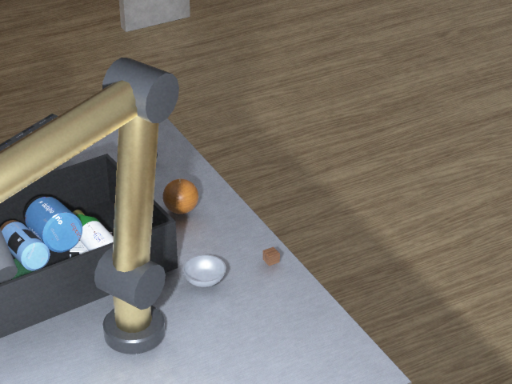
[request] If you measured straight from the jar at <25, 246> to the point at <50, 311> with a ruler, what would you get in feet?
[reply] 0.5ft
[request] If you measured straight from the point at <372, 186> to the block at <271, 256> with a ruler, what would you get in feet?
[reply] 5.6ft
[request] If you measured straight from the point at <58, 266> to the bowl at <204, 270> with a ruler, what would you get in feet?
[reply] 1.1ft
